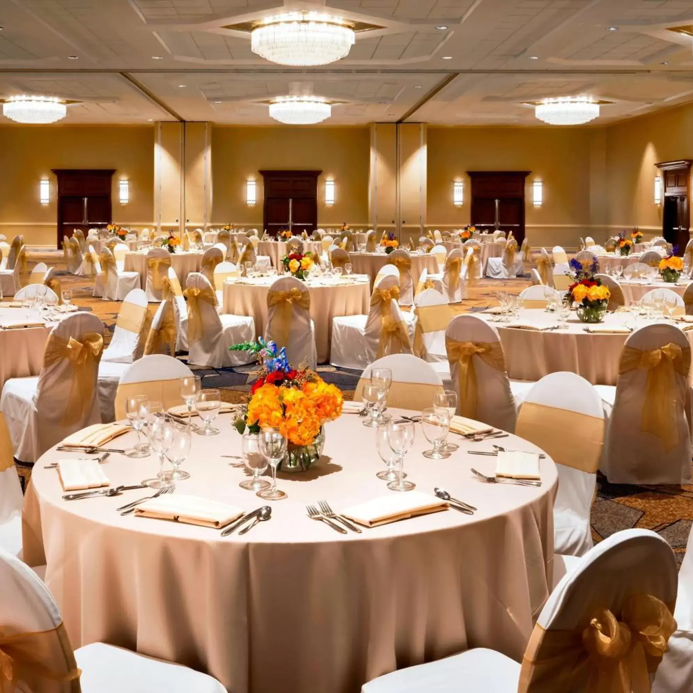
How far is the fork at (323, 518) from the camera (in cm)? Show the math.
Edges: (306, 510), (347, 531)
Physical span ~ 11.2 cm
Span in the image = sqrt((347 - 306)**2 + (531 - 510)**2) = 46 px
Focal length ~ 850 px
Depth = focal length * physical span / span in the image = 850 * 11.2 / 46 = 207.0 cm
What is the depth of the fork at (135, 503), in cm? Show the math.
Edges: (120, 512), (174, 487)
Physical span ~ 15.3 cm
Span in the image = sqrt((174 - 120)**2 + (512 - 487)**2) = 60 px
Depth = focal length * physical span / span in the image = 850 * 15.3 / 60 = 216.8 cm
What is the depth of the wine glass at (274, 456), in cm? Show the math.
Edges: (273, 427), (271, 500)
Physical span ~ 19.1 cm
Span in the image = sqrt((273 - 271)**2 + (500 - 427)**2) = 73 px
Depth = focal length * physical span / span in the image = 850 * 19.1 / 73 = 222.4 cm
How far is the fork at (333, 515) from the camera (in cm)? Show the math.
Edges: (318, 501), (358, 533)
Physical span ~ 12.7 cm
Span in the image = sqrt((358 - 318)**2 + (533 - 501)**2) = 51 px
Depth = focal length * physical span / span in the image = 850 * 12.7 / 51 = 211.7 cm
